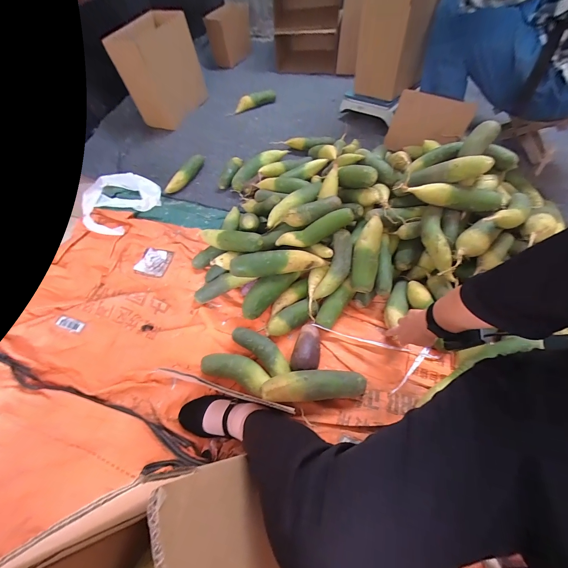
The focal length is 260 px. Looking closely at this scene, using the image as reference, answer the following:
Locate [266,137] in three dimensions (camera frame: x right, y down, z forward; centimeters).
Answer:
(-9.5, -77.6, 139.3)

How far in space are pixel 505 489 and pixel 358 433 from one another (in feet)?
1.205

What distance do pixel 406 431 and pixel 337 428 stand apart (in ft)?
1.086

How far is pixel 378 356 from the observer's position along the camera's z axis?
2.253ft

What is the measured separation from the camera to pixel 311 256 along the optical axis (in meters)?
0.722

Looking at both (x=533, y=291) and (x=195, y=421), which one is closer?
(x=533, y=291)

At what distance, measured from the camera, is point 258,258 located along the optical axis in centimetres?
70.6

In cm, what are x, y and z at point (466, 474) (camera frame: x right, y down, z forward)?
(19.2, 19.9, 27.6)

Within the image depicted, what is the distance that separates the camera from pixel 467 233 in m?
0.635

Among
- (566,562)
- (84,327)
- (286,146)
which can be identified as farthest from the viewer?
(286,146)

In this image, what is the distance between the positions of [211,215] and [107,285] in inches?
17.51

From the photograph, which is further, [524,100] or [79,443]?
[524,100]

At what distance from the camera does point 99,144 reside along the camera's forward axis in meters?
1.427

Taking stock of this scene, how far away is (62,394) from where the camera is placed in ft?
2.196

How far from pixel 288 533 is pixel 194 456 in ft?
1.450

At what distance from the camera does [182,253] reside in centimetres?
93.7

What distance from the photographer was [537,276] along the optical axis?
26.3 cm

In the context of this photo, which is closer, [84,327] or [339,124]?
[84,327]

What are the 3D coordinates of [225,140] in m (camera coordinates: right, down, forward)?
(-0.306, -0.749, 1.375)

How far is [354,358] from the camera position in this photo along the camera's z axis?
68.9 centimetres

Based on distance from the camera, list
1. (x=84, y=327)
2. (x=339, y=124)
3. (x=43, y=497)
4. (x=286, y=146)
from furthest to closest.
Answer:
(x=339, y=124) → (x=286, y=146) → (x=84, y=327) → (x=43, y=497)

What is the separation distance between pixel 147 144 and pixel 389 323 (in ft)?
5.018

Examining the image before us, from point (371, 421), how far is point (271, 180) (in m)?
0.791
